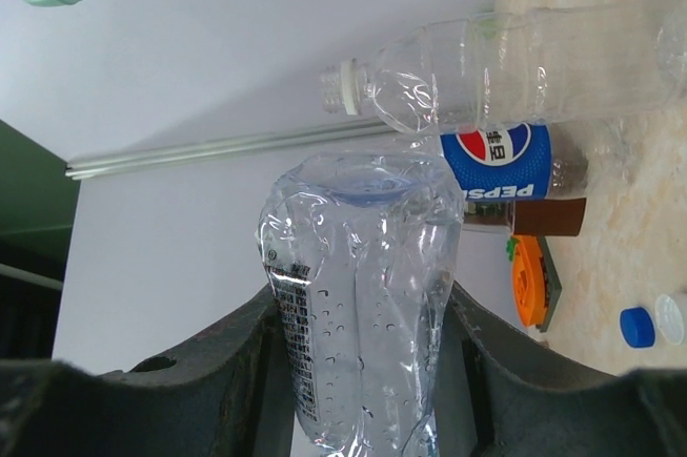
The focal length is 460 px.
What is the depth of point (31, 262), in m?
2.10
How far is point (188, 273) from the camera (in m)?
0.93
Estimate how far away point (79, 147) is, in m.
0.98
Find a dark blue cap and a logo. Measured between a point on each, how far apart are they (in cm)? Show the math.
Dark blue cap: at (635, 323), depth ~ 33.6 cm
Logo: at (493, 147), depth ~ 32.2 cm
Difference across the image ~ 16.9 cm
Depth difference = 33.6 - 32.2 = 1.4 cm
Distance = sqrt(difference across the image**2 + depth difference**2) = sqrt(16.9**2 + 1.4**2) = 17.0 cm
